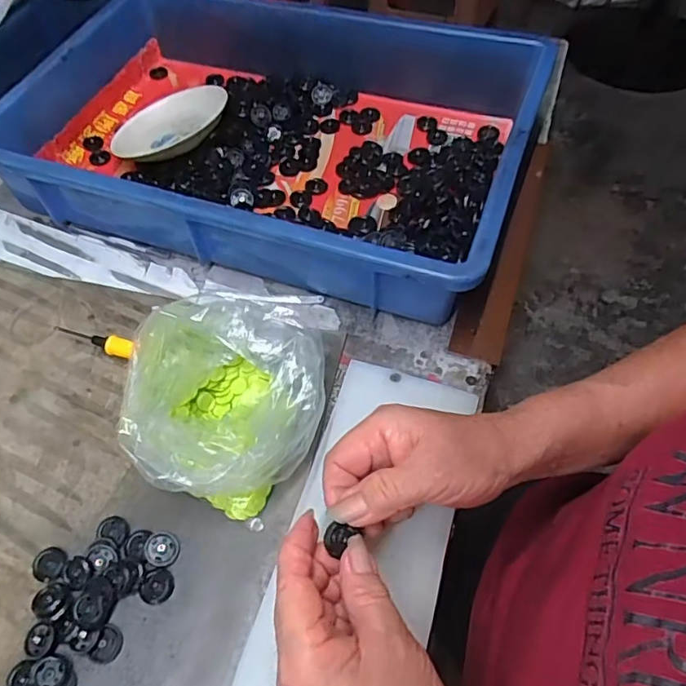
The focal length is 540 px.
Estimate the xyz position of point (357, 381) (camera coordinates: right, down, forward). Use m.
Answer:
(0.010, 0.028, 0.386)

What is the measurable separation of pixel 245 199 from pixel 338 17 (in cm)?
19.5

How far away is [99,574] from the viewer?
0.31m

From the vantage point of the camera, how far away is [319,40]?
55.2 cm

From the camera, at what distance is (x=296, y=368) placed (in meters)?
0.35

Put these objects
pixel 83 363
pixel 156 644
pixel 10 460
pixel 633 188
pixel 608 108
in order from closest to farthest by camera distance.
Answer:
pixel 156 644 → pixel 10 460 → pixel 83 363 → pixel 633 188 → pixel 608 108

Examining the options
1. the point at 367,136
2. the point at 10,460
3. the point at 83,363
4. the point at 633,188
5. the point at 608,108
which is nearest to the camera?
the point at 10,460

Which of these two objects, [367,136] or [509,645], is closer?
[509,645]

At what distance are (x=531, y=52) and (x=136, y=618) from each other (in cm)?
53.0

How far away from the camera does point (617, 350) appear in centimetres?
114.0

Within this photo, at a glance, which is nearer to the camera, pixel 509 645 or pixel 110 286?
pixel 509 645

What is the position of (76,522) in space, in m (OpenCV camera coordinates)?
(-0.172, 0.116, 0.335)

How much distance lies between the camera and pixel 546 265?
1.23m

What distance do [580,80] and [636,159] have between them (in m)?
0.33

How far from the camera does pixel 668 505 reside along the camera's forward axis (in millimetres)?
224

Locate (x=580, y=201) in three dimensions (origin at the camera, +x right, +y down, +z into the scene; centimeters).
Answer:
(55.2, -32.7, 132.3)

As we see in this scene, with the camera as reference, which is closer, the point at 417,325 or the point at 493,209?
the point at 493,209

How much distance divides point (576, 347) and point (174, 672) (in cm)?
103.0

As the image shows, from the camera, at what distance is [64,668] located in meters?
0.28

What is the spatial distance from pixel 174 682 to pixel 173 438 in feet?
0.44

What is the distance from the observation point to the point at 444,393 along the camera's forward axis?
38.2 cm

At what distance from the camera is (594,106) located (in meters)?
1.52

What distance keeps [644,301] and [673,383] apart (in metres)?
1.00
